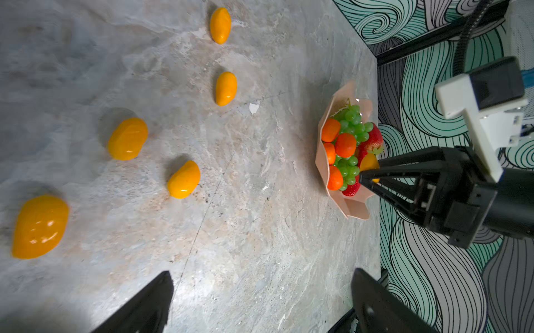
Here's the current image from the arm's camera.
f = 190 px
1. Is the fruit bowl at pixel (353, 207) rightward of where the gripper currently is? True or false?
True
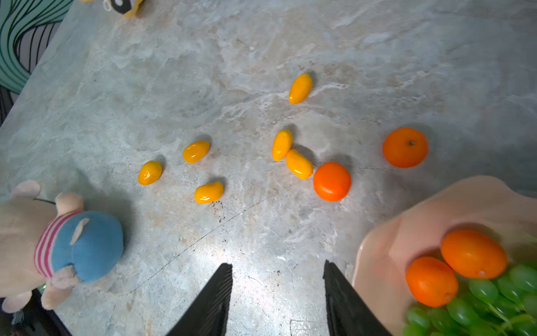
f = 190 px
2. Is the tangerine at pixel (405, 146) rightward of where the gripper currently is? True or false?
True
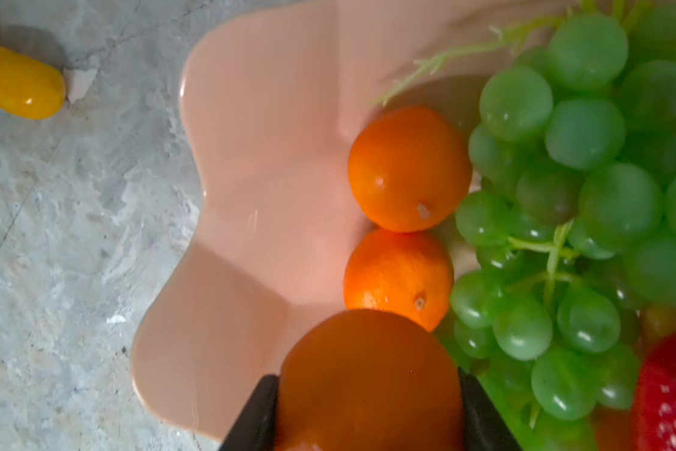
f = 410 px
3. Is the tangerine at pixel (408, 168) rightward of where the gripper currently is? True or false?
True
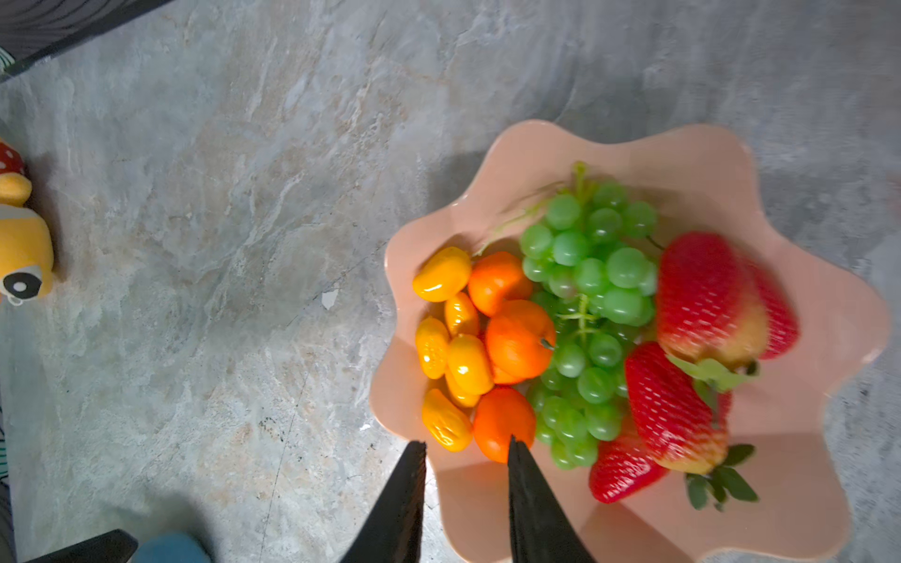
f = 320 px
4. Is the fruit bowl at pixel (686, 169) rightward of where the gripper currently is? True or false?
True
